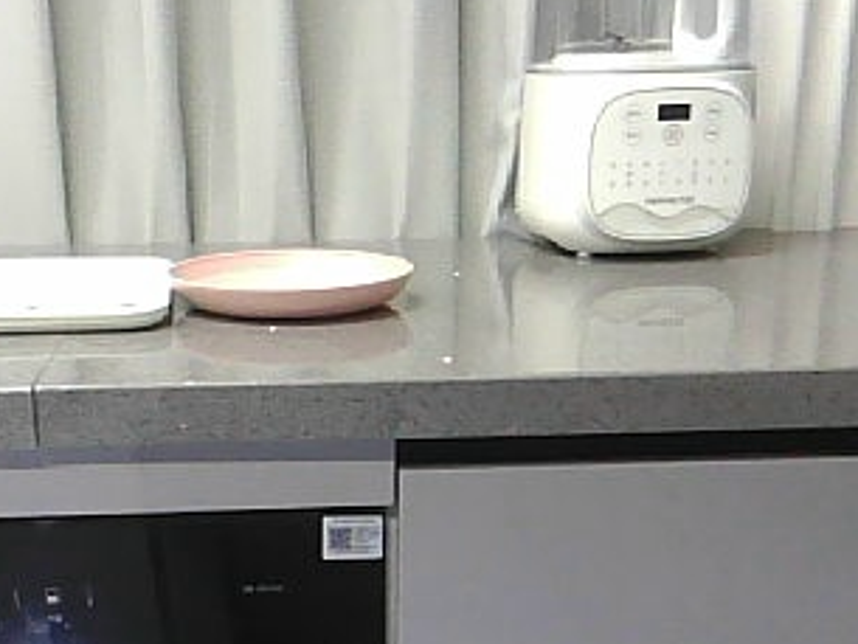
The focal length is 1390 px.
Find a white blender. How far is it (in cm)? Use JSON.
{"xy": [639, 108], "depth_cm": 124.6}
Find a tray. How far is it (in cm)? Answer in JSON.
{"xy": [46, 279], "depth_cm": 120.7}
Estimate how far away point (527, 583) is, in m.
0.937
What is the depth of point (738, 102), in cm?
125.3
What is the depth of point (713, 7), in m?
1.267
